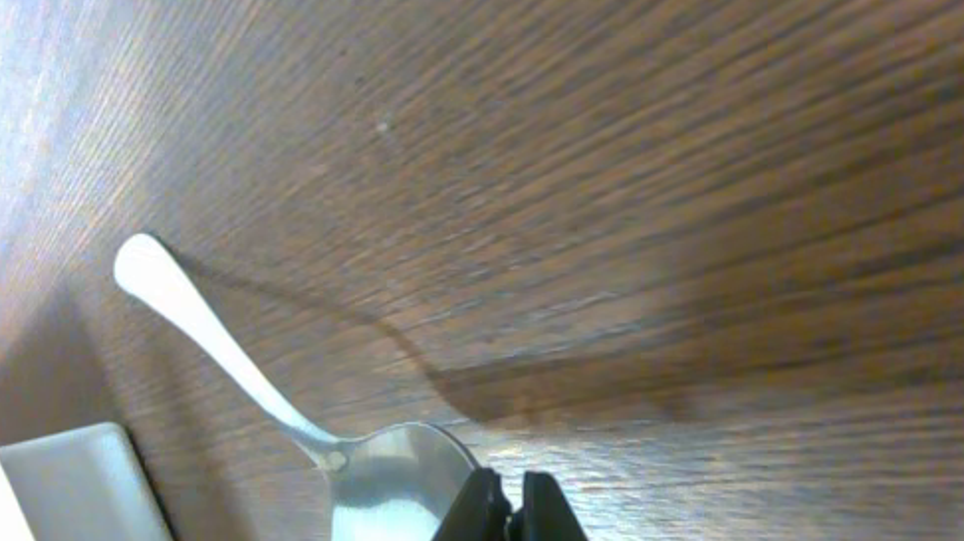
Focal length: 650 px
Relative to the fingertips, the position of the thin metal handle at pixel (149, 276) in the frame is higher.
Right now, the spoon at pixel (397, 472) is 61 mm from the gripper tips.
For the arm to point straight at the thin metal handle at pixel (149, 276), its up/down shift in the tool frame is 22 mm down.
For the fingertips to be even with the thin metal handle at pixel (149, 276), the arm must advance 123 mm.
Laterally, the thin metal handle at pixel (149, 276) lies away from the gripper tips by 122 mm to the left.
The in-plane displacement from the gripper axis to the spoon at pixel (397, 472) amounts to 26 mm to the left and 34 mm down.
